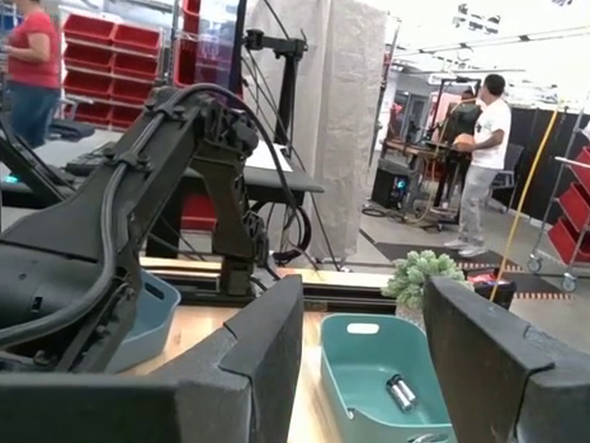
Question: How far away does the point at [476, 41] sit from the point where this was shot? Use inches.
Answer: 188.8 inches

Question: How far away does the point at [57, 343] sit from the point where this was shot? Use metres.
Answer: 0.207 metres

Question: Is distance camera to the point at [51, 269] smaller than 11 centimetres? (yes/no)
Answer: no

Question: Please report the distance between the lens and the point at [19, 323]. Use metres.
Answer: 0.202 metres

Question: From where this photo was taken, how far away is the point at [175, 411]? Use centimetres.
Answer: 3.9 centimetres

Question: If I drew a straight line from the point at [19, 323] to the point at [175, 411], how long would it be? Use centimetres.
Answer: 20.4 centimetres

